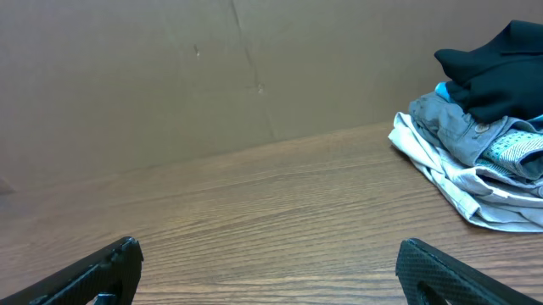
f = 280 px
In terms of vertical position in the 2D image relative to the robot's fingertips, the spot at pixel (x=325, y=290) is further down.
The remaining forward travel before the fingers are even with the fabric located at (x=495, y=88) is 25.7 cm.
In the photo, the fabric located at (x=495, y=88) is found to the right of the gripper.
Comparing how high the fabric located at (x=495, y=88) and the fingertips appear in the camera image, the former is higher.
